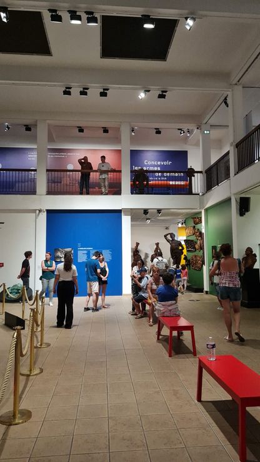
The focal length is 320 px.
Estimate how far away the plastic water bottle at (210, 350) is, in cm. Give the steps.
Opposite edges: (210, 336), (210, 360)
Real size: about 25.9 cm
Size in pixels = 360 - 336 = 24 px
Distance from the camera = focal length * real size / size in pixels = 320 * 25.9 / 24 = 345.3 cm
